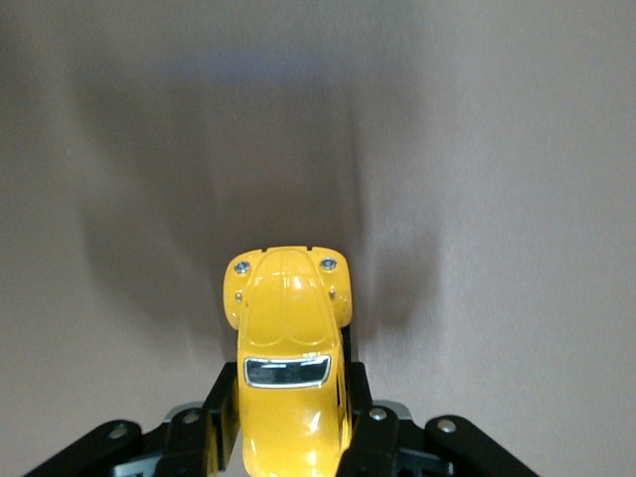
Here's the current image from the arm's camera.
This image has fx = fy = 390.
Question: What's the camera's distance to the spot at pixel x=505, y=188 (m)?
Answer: 0.142 meters.

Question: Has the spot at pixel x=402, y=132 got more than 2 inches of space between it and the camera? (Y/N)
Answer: Y.

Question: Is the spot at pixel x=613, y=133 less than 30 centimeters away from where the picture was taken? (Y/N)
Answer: Y.

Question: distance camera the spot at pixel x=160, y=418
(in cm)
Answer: 16.9 centimeters.

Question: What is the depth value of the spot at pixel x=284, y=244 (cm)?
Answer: 14.8 centimeters.

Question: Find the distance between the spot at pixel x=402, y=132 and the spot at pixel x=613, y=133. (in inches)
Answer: 2.9 inches.

